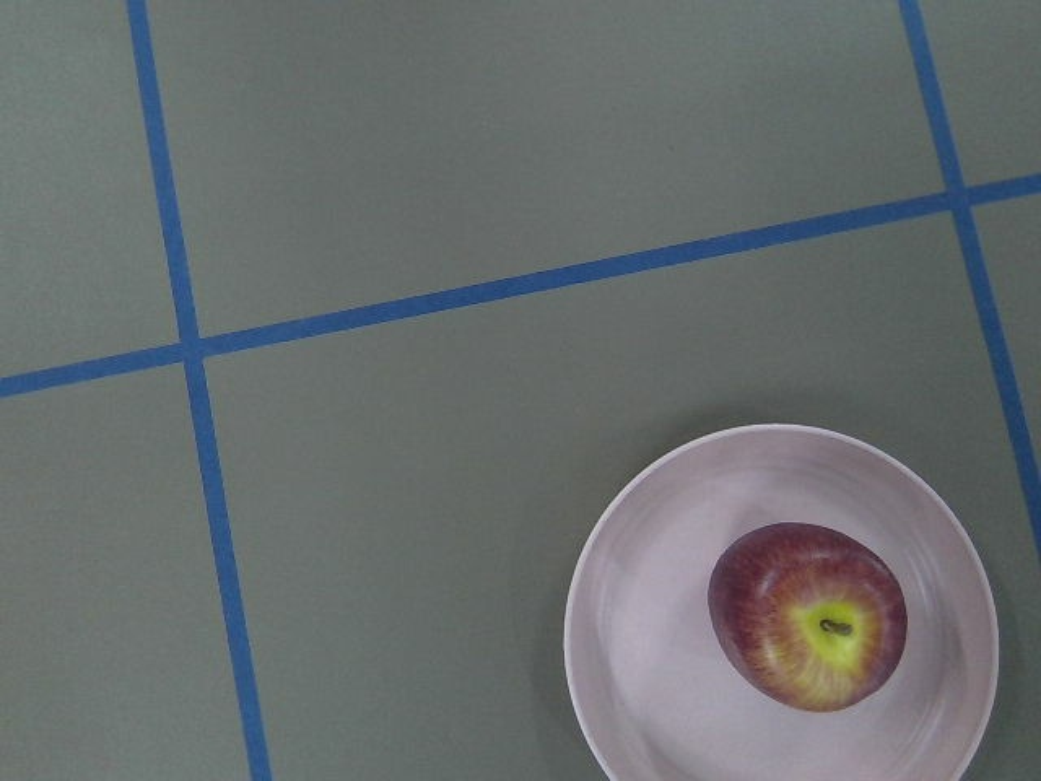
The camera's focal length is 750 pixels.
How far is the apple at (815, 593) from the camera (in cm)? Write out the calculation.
Actual span ≈ 7.2 cm
Endpoints: (766, 694), (845, 535)
Apparent span = √((845 − 766)² + (694 − 535)²) = 178 px
Depth = focal length × actual span / apparent span = 750 × 7.2 / 178 = 30.3 cm
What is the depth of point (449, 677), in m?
0.38
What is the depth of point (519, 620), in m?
0.38
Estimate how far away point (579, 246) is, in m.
0.39
